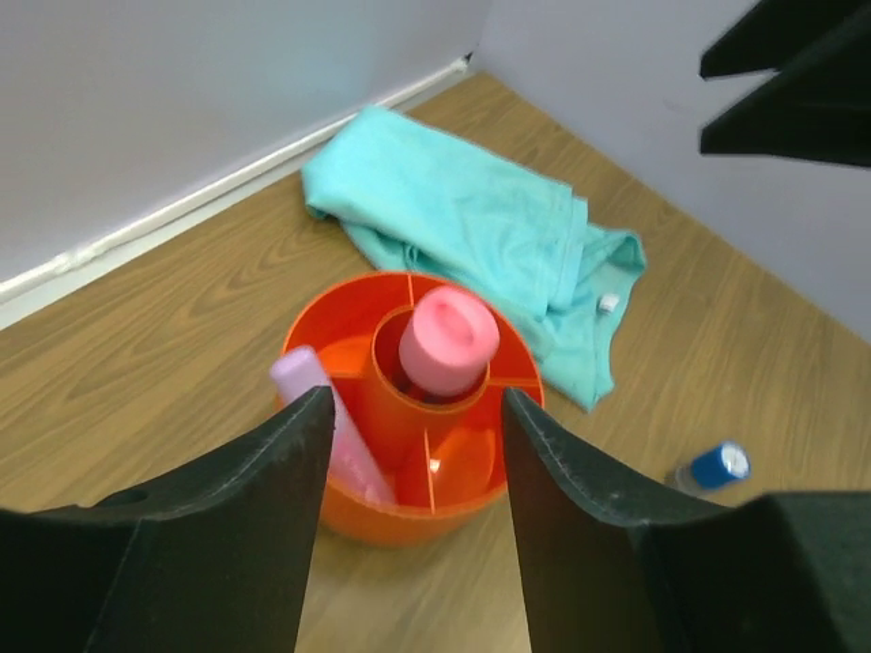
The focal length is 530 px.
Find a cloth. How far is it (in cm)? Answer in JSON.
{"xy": [425, 200], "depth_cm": 47.9}
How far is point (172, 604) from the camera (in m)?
0.062
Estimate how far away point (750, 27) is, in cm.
25.3
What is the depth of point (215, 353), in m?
0.367
